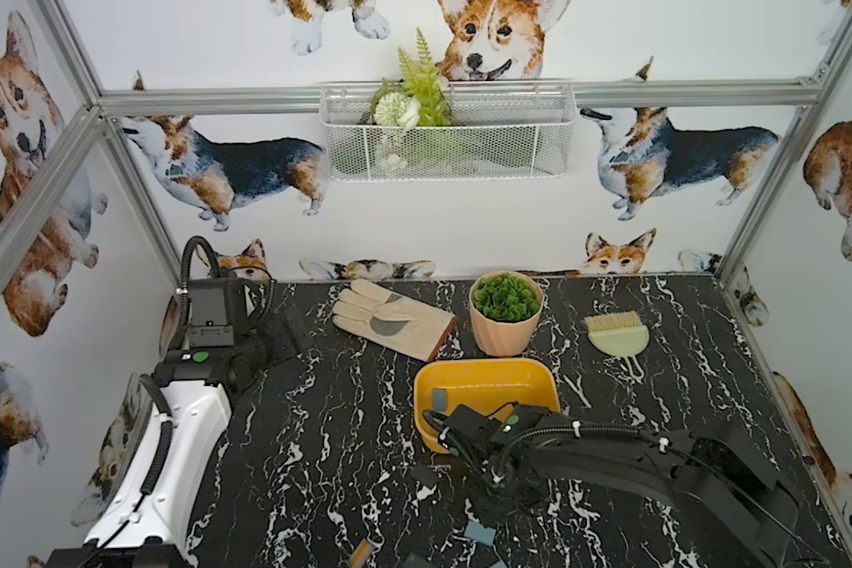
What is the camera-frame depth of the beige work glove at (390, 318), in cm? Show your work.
Real size ≈ 24.4 cm
Edge pixels: (338, 297), (443, 340)
Size in the image = √((443 − 338)² + (340 − 297)²) = 113 px
Focal length ≈ 570 px
Distance from the camera = focal length × real size ÷ size in the image = 570 × 24.4 ÷ 113 = 123.1 cm
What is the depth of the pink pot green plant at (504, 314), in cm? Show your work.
Real size ≈ 12.8 cm
Edge pixels: (470, 314), (539, 314)
Size in the image = 539 − 470 = 69 px
Distance from the camera = focal length × real size ÷ size in the image = 570 × 12.8 ÷ 69 = 105.7 cm
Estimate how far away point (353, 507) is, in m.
0.92
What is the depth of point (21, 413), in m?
0.76
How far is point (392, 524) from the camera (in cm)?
90.1
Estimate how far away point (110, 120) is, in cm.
94.7
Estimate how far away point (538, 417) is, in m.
0.66
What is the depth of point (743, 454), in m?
0.51
